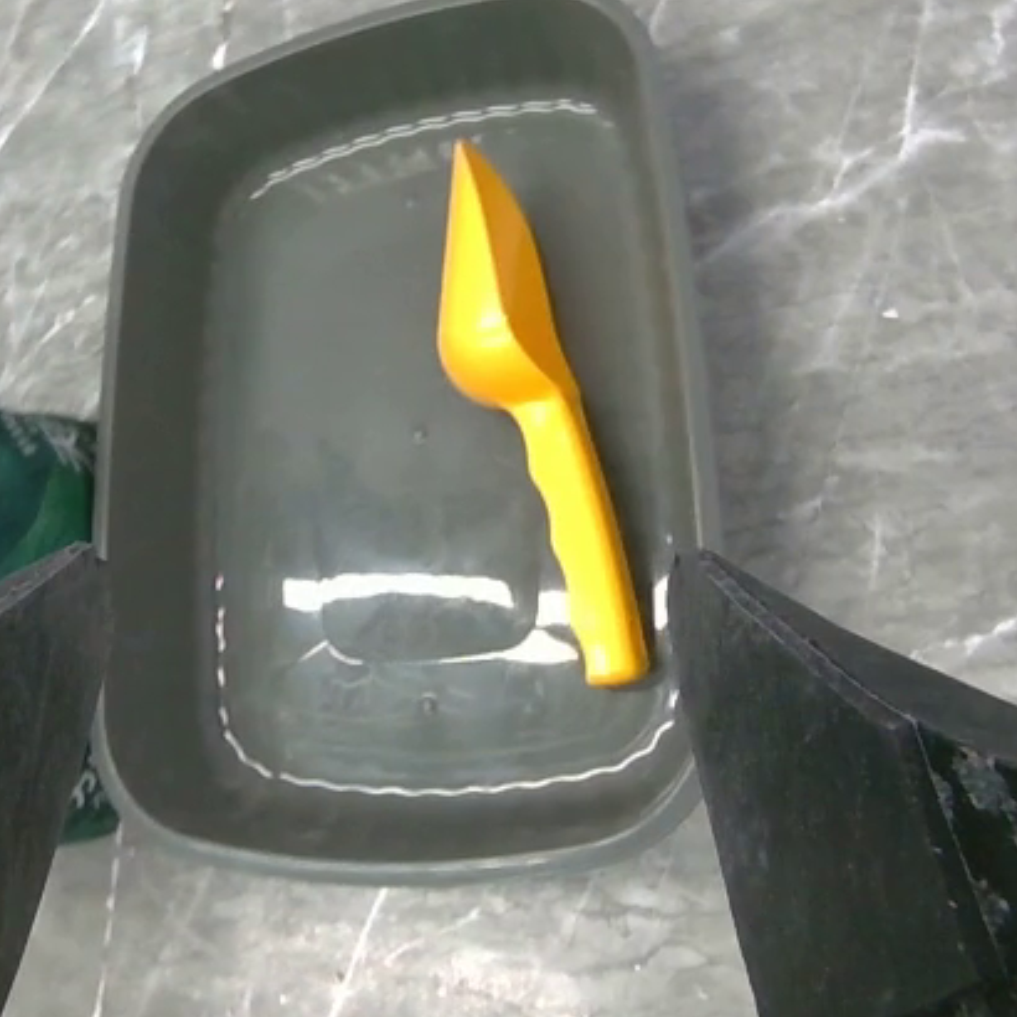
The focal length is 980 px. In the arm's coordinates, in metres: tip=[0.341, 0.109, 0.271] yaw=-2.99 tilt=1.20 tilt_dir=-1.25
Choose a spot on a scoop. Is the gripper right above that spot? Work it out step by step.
Scoop: at (497, 341)
Where the gripper would land: (675, 670)
Offset right in the image ~ -0.049 m
Offset up in the image ~ 0.121 m
Image right, in the arm's axes = (cos(yaw), sin(yaw)) = (cos(-2.99), sin(-2.99)) = (-0.989, -0.151)
Image up, in the arm's axes = (-sin(yaw), cos(yaw)) = (0.151, -0.989)
Move = offset right * image right + offset up * image up = -0.049 * (-0.989, -0.151) + 0.121 * (0.151, -0.989) = (0.067, -0.112) m
Target = tip + move = (0.341, 0.109) + (0.067, -0.112) = (0.408, -0.003) m
Distance to move = sqrt(0.067**2 + (-0.112)**2) = 0.131 m
Lined up (within 0.02 m)? 0.131 >= 0.02, so no
